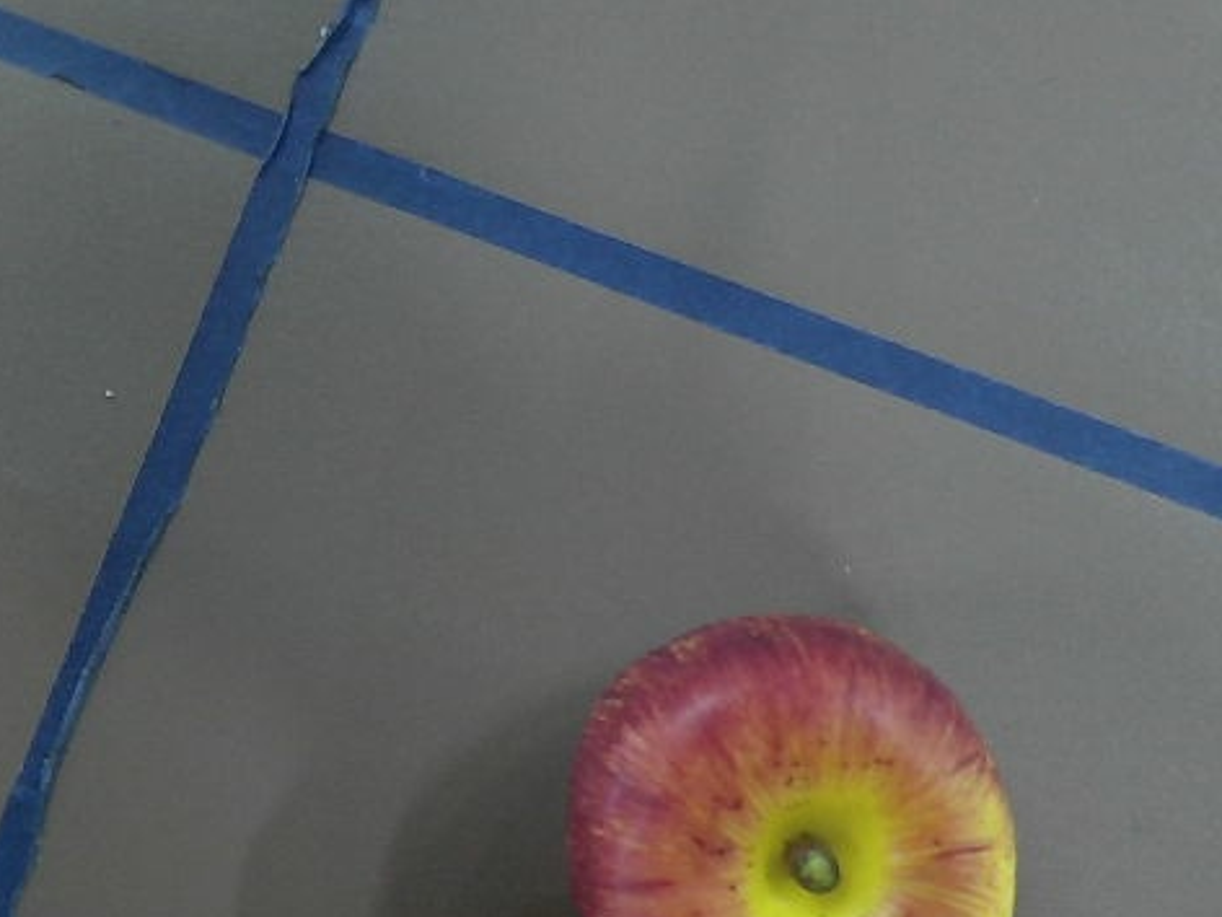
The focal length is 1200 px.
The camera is 9 in above the table.
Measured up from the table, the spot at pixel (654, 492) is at 0 in.
